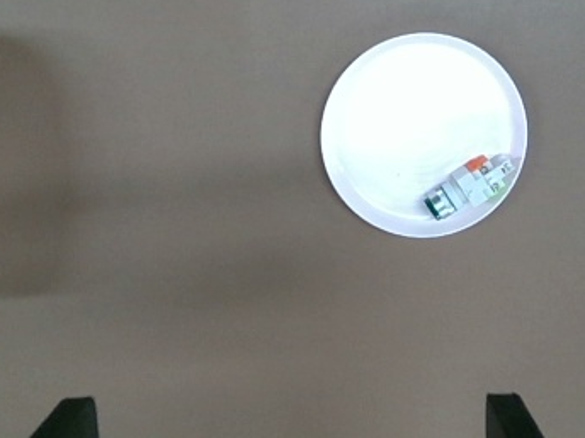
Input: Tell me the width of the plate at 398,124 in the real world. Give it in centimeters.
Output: 18.7
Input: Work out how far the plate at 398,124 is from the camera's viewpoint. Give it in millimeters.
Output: 602
